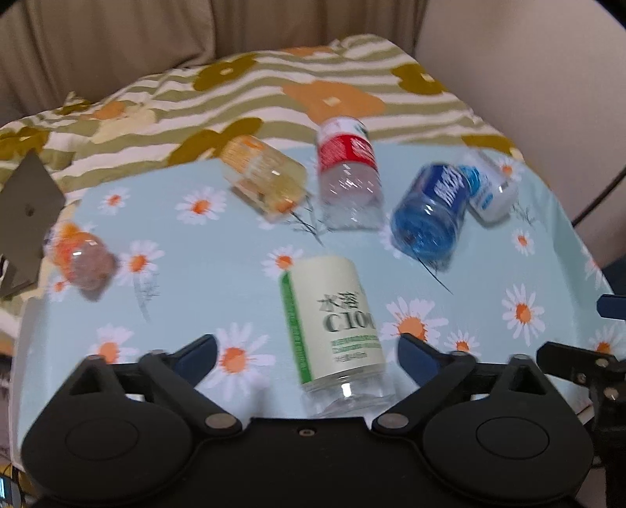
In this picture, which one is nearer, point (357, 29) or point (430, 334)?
point (430, 334)

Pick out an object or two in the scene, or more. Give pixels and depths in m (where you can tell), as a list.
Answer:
- flowered bedspread (274, 90): 0.706 m
- daisy tablecloth (219, 258): 0.278 m
- grey tablet (27, 207)

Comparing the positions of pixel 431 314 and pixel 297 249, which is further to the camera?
pixel 297 249

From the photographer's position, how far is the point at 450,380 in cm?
7.7

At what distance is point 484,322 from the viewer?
0.238 meters

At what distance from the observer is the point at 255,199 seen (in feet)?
0.926

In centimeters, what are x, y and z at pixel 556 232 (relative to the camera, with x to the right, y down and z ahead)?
(32.1, -5.0, 27.1)

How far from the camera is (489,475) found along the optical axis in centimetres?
3.7

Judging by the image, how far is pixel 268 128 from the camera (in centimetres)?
62.0

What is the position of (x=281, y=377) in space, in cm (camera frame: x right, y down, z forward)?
(-2.1, 8.5, 22.1)

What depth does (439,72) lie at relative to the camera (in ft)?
3.159

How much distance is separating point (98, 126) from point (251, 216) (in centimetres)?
87.2

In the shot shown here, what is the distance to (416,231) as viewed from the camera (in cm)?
24.8

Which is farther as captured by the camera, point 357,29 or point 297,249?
point 357,29

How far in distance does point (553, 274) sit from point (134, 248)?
1.619 feet

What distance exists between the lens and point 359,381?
6.82 inches

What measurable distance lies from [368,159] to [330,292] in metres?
0.151

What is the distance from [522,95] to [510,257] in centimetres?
77.7
